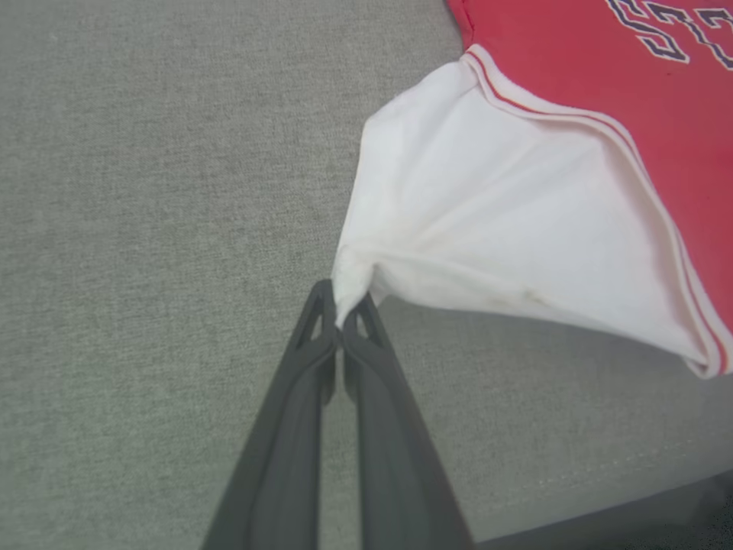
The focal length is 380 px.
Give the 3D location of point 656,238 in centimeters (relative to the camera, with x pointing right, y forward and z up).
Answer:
(13.1, 16.7, 1.6)

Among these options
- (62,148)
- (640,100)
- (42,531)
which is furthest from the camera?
(640,100)

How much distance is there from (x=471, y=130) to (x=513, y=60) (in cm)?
5.8

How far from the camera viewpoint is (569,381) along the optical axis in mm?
150

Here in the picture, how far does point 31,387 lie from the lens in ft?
0.433

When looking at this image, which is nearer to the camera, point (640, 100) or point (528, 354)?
point (528, 354)

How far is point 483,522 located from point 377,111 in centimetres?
17.2

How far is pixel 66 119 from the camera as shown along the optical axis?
0.164 metres

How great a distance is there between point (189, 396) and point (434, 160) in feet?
0.448

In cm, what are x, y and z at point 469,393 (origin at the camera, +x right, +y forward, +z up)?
(3.9, 14.5, -4.6)

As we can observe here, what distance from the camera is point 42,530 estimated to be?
122 millimetres

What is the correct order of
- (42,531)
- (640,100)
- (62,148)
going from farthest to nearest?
(640,100), (62,148), (42,531)

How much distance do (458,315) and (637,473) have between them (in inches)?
3.63

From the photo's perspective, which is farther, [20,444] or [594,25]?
[594,25]

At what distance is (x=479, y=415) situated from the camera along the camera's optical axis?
0.143 metres

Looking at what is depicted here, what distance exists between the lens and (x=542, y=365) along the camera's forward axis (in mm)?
150

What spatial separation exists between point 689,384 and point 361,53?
213 millimetres

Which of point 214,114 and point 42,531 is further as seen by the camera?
point 214,114

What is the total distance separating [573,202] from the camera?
6.51 inches

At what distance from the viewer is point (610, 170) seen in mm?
174

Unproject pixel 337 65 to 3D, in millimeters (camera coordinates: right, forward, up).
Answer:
(-15, 181, 105)

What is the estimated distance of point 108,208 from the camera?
0.496 feet

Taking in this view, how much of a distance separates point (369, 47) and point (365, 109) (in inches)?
1.62
